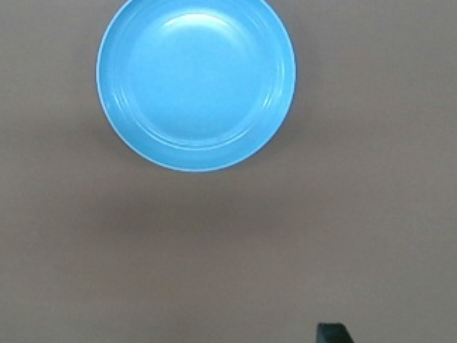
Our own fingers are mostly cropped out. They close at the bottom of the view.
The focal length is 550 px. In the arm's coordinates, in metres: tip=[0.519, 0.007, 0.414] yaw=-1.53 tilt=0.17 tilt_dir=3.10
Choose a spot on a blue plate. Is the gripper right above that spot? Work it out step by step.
Blue plate: pixel (194, 71)
Going straight down, the gripper lands at: (186, 85)
Offset right in the picture ≈ 0.010 m
Offset up in the picture ≈ 0.015 m
Picture right, in the arm's axes = (cos(yaw), sin(yaw)) = (cos(-1.53), sin(-1.53)) = (0.041, -0.999)
Picture up, in the arm's axes = (-sin(yaw), cos(yaw)) = (0.999, 0.041)
Move = offset right × picture right + offset up × picture up = 0.010 × (0.041, -0.999) + 0.015 × (0.999, 0.041) = (0.015, -0.009) m
Target = tip + move = (0.519, 0.007) + (0.015, -0.009) = (0.534, -0.002) m
Distance to move = √(0.015² + (-0.009)²) = 0.017 m
Lined up (within 0.02 m)? 0.017 < 0.02, so yes
